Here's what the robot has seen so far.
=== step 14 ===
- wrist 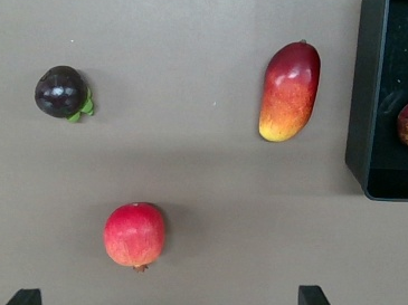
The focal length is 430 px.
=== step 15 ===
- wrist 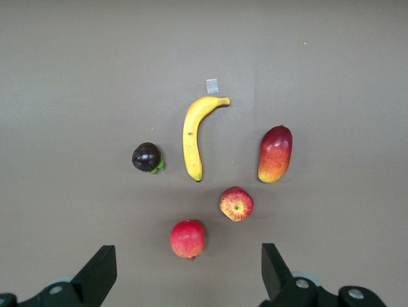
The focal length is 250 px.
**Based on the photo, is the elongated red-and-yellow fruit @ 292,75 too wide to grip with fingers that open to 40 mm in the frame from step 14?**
Yes

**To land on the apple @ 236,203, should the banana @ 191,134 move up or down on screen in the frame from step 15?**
Down

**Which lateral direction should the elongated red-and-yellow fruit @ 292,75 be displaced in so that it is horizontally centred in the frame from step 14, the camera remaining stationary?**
Left

